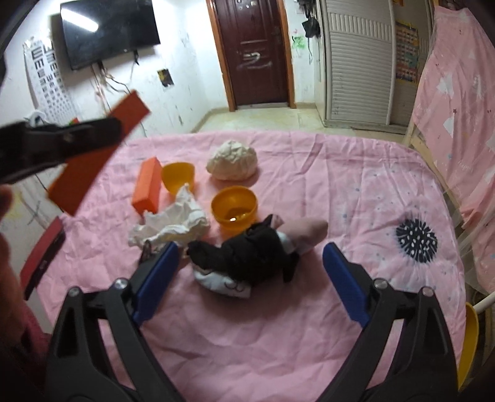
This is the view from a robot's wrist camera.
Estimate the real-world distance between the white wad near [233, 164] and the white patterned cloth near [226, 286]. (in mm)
roughly 128mm
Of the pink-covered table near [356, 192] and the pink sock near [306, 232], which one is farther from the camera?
My answer is the pink-covered table.
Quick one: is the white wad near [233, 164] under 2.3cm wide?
No.
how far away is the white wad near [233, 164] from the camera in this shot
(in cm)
I'd estimate 20.0cm.
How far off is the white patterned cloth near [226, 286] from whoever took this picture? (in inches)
The camera is 4.2in from the white patterned cloth near [226, 286].
